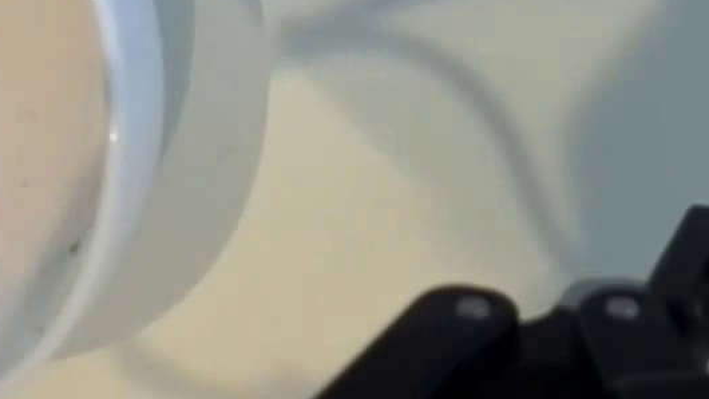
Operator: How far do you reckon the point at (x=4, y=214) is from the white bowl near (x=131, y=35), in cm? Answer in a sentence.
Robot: The vector from the point at (x=4, y=214) to the white bowl near (x=131, y=35) has a length of 9.2 cm.
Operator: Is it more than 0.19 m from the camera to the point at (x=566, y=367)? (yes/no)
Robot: no
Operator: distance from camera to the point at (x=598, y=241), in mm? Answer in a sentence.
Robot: The z-distance from the camera to the point at (x=598, y=241) is 232 mm.
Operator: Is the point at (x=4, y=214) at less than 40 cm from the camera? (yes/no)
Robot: yes
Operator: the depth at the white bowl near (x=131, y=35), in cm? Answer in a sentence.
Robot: The distance from the camera to the white bowl near (x=131, y=35) is 20.8 cm.
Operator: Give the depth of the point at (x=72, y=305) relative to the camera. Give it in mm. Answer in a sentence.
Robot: From the lens, the point at (x=72, y=305) is about 218 mm away.
